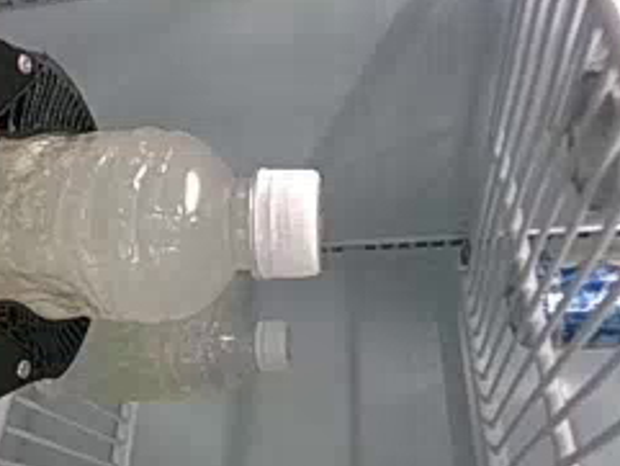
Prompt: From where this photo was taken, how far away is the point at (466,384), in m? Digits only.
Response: 0.455

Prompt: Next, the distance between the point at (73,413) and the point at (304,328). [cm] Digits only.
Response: 20.3

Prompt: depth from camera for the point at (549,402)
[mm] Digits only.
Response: 257

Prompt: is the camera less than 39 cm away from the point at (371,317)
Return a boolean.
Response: False

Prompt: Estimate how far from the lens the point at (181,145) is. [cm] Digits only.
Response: 14.7

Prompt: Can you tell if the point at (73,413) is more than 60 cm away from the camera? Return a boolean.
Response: False

